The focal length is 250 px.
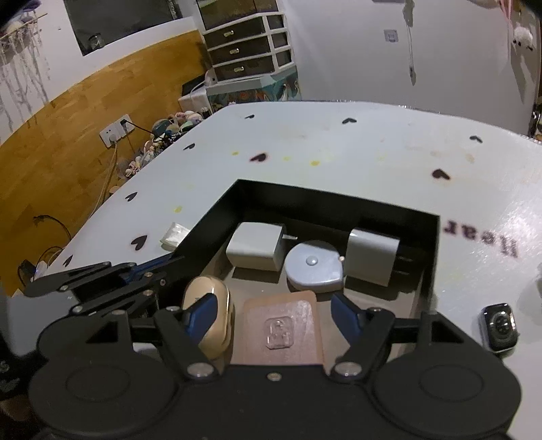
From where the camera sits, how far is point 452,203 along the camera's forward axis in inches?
9.86

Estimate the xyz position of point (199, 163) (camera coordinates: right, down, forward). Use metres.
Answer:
(-0.146, -0.136, 0.452)

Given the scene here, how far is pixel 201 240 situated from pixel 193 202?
15.8 centimetres

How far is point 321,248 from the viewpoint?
231 millimetres

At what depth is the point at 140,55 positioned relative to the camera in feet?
2.75

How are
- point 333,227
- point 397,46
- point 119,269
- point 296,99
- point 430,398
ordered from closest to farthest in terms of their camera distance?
point 430,398 < point 119,269 < point 333,227 < point 397,46 < point 296,99

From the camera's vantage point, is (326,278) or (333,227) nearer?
(326,278)

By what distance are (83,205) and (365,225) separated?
1126 millimetres

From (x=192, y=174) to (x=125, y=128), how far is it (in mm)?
824

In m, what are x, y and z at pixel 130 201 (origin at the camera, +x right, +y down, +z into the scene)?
(-0.281, -0.064, 0.424)

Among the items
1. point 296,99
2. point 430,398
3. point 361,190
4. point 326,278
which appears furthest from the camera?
point 296,99

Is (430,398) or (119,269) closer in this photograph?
(430,398)

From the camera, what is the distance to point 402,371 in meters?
0.05

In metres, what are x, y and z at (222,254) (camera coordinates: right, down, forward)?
(-0.055, 0.020, 0.254)

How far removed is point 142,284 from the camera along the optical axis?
0.15 m

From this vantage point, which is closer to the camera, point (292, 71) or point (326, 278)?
point (326, 278)

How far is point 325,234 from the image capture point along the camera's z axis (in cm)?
23.8

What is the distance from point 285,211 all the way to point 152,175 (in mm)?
364

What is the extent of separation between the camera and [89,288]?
0.14 metres

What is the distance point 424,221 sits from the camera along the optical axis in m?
0.17

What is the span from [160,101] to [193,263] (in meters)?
1.18

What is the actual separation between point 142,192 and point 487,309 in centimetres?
54.3

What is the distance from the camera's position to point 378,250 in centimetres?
18.7
